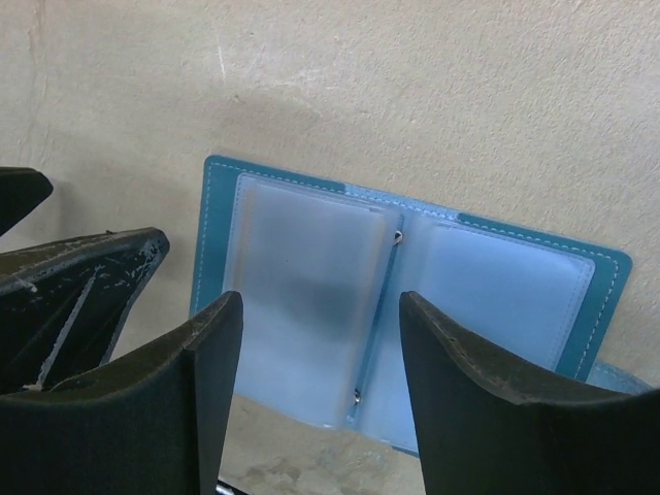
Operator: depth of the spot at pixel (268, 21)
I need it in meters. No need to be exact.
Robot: 0.17 m.
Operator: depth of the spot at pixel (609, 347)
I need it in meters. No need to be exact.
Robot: 0.16 m.
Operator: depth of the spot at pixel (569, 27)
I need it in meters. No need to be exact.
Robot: 0.14 m.
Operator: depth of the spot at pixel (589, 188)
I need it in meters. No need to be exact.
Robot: 0.15 m.
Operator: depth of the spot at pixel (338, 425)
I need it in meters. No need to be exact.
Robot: 0.19 m.
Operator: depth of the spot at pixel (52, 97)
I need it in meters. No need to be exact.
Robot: 0.20 m.
